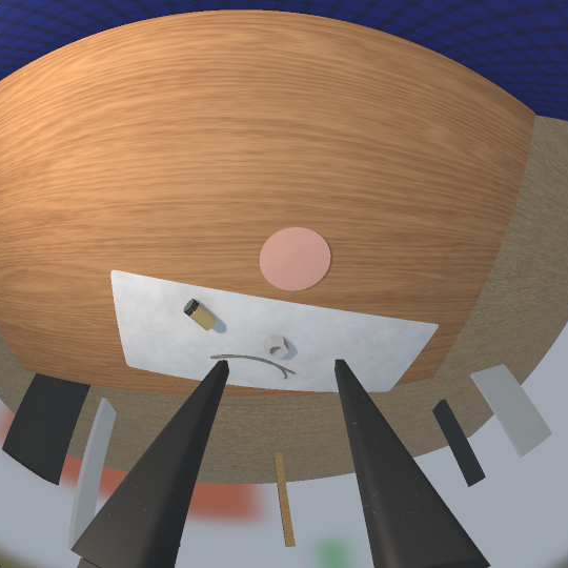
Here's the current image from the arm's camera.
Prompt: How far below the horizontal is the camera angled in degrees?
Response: 57°

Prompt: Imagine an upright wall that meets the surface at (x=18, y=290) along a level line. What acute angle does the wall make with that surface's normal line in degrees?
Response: 0°

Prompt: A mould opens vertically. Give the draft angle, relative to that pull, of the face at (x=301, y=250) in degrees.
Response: 90°

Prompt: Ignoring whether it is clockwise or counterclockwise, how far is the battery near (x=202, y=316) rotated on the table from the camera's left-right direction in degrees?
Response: 54°

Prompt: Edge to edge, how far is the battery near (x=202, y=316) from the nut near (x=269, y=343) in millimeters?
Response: 99 mm

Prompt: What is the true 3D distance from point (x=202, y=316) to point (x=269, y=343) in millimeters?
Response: 125 mm

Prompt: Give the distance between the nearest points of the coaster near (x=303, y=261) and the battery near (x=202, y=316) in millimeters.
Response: 108 mm

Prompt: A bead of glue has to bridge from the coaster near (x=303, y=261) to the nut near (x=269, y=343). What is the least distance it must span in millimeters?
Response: 99 mm

